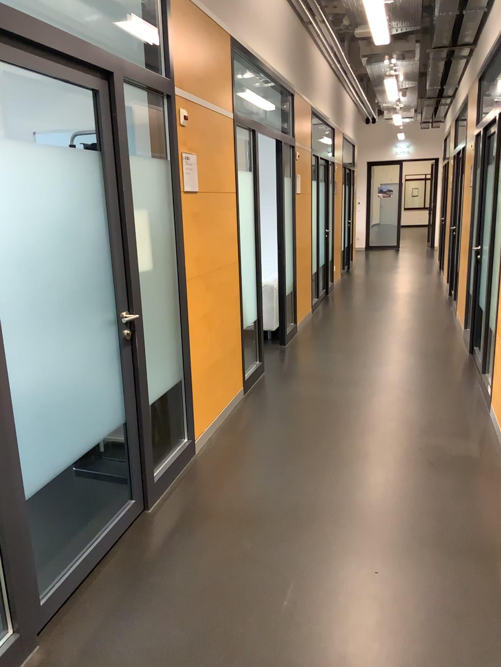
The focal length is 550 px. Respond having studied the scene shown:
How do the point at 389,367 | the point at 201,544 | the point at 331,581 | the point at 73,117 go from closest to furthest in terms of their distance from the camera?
the point at 331,581
the point at 201,544
the point at 73,117
the point at 389,367

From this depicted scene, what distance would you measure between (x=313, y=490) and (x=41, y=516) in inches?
54.6

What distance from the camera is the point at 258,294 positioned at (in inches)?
189

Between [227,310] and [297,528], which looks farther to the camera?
[227,310]

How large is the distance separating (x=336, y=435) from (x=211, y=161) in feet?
6.44

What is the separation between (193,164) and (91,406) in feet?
5.45

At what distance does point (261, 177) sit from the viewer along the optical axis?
15.5 ft

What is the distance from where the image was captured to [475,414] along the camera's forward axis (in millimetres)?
3832

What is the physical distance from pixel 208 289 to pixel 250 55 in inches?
83.6

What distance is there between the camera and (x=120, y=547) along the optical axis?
2.49 metres

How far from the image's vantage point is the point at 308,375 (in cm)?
477

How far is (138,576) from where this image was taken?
7.56 feet

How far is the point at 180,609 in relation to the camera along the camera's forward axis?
211 centimetres

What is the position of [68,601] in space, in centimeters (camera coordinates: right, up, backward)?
(-72, -109, -218)

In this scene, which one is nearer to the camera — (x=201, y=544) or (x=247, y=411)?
(x=201, y=544)

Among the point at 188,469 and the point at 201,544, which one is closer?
the point at 201,544

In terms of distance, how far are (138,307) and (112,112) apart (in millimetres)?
862

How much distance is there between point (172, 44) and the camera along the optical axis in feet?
9.66

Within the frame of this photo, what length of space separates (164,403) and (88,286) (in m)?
0.97

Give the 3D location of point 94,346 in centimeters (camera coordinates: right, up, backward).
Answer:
(-67, -9, -238)

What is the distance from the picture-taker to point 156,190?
2.92 meters

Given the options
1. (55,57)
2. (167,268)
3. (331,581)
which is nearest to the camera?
(55,57)

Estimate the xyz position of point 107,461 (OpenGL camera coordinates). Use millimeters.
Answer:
(-815, -774, -3174)
